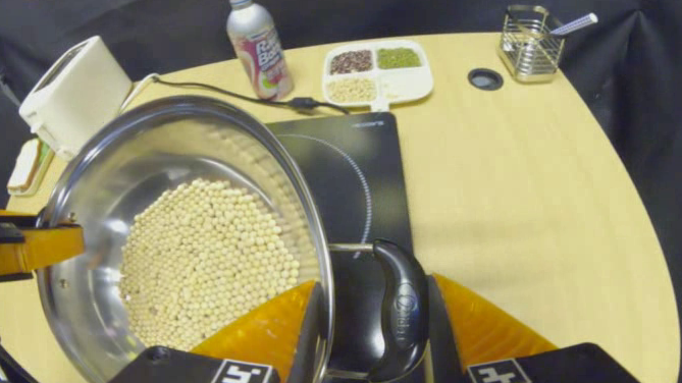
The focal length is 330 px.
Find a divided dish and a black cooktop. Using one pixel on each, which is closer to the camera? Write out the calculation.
Divided dish: pixel (375, 71), depth ≈ 47.0 cm
Black cooktop: pixel (350, 173), depth ≈ 31.2 cm
Compare the depths: 31.2 < 47.0
Closer: black cooktop
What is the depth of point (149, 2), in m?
0.508
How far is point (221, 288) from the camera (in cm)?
19.1
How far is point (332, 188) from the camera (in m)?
0.302
